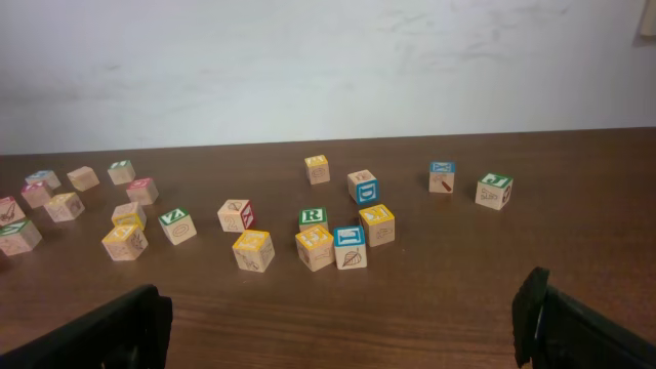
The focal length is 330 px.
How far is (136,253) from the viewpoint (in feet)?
1.29

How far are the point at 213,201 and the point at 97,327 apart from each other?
43.7cm

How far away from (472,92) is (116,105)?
26.80 inches

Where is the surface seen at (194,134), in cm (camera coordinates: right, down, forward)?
(-26.8, -10.0, 68.1)

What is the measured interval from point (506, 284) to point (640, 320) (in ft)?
0.30

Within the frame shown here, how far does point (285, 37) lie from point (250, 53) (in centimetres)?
7.0

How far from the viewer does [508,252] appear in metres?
0.33

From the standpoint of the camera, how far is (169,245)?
0.41 m

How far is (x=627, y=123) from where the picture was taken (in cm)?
53.7

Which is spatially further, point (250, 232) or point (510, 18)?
point (510, 18)

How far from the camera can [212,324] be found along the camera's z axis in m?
0.30

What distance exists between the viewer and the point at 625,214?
1.183ft

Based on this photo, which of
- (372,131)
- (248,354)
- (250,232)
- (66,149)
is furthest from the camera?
(66,149)

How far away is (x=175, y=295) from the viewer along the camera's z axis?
0.33 meters

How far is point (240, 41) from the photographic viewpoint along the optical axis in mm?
568

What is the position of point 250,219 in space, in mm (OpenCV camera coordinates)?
(-94, 46, 419)

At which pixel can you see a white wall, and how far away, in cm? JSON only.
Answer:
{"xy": [328, 62], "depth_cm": 56.2}

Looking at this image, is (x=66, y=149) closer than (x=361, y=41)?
No
